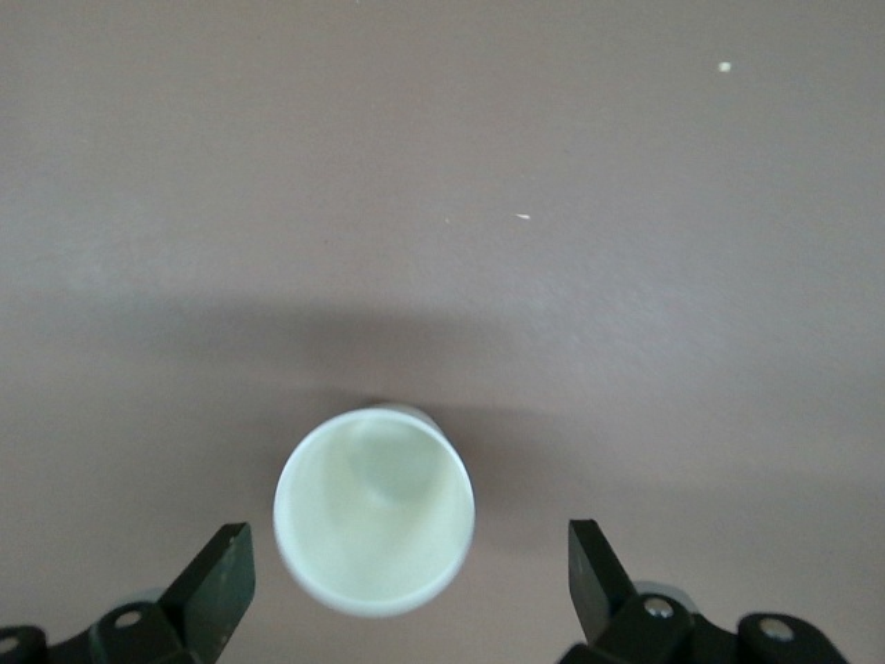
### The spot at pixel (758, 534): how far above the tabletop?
0.0 inches

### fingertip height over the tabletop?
4.6 inches

